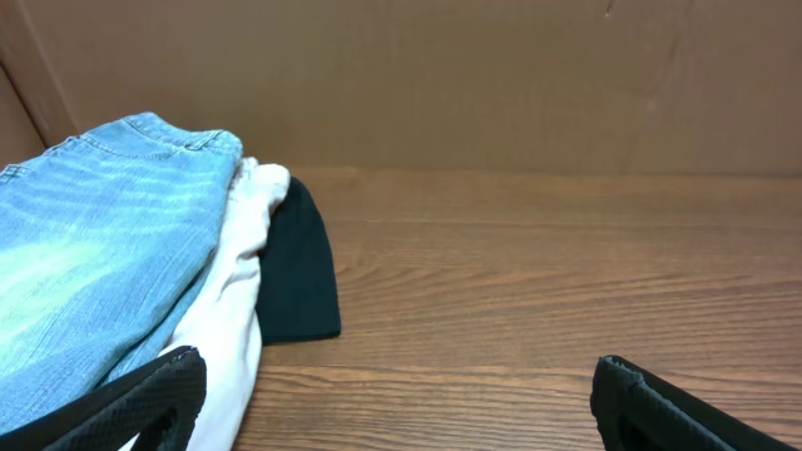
Q: Moving the cream garment near (218, 326) which way, right or left, would make it more off-centre in the picture?
A) left B) right
A: A
Q: To find the jeans near (113, 204) in a copy of this photo rotated 180 degrees, should you look on the left or right?
A) right B) left
A: A
